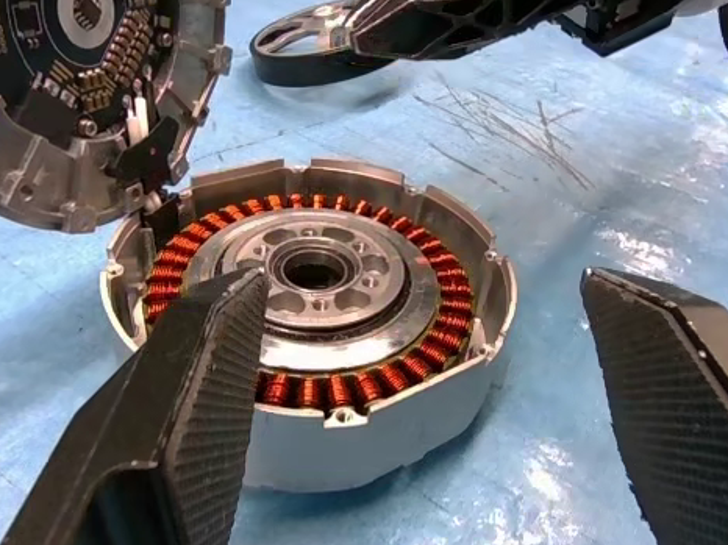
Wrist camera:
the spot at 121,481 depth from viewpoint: 6.1 centimetres
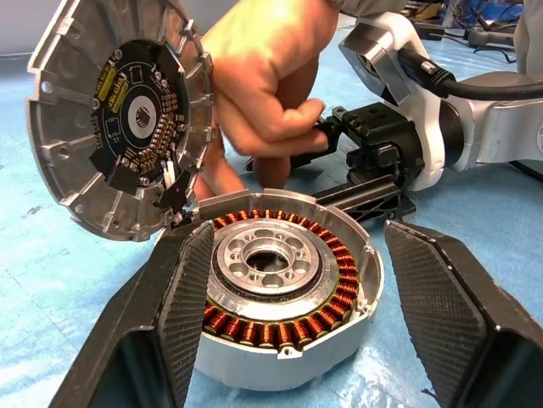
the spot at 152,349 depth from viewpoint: 6.1 centimetres
